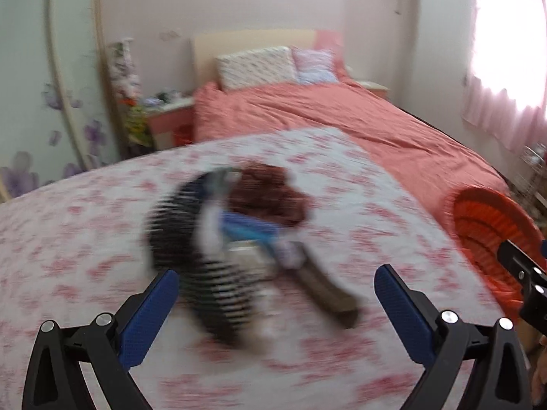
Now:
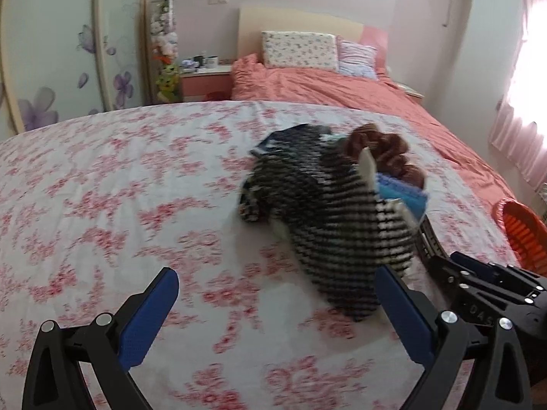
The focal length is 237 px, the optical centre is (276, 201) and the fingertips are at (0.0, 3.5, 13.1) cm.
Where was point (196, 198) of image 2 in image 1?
[126, 254]
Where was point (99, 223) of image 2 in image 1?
[64, 280]
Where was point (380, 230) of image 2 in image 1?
[212, 281]
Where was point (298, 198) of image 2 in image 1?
[177, 253]
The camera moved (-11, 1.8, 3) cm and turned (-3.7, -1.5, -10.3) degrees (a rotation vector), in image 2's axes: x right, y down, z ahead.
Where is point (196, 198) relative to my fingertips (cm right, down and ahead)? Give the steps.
Match in image 1: (126, 254)
Lens distortion: too large to triangulate
Depth ≈ 22.2 cm
Right of the camera ≈ -7.8 cm
Down from the camera ≈ -0.3 cm
Offset = (right, down, depth) − fingertips = (-7.8, -0.3, 22.2) − (0.0, 3.5, 13.1) = (-7.8, -3.8, 9.1) cm
Is that point where the fingertips would close? no
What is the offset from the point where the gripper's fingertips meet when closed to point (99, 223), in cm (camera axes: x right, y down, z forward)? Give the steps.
Match in image 1: (64, 280)
Lens distortion: too large to triangulate
Depth ≈ 18.2 cm
Right of the camera ≈ -17.3 cm
Down from the camera ≈ 2.1 cm
Offset = (right, down, depth) − fingertips = (-17.3, 2.1, 18.2) − (0.0, 3.5, 13.1) = (-17.3, -1.4, 5.1) cm
Is that point where the fingertips would close? no
